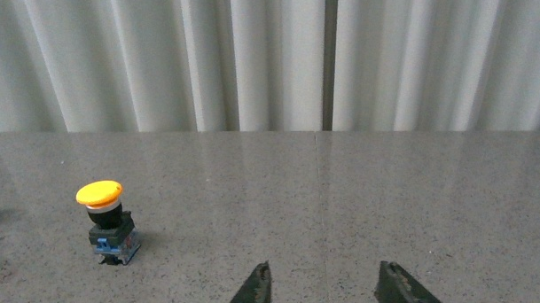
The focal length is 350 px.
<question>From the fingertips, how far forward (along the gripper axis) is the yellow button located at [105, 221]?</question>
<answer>Depth-wise, along the approach, the yellow button located at [105, 221] lies in front of the fingers by 7.6 inches.</answer>
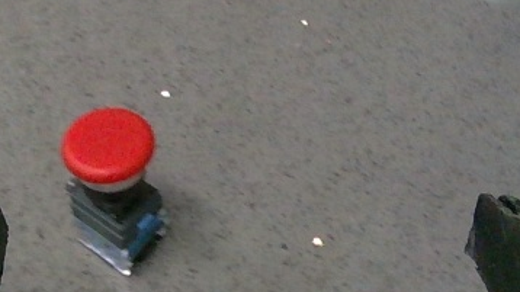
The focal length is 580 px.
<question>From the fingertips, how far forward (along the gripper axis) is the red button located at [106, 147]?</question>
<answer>Depth-wise, along the approach, the red button located at [106, 147] lies in front of the fingers by 4.3 inches.</answer>
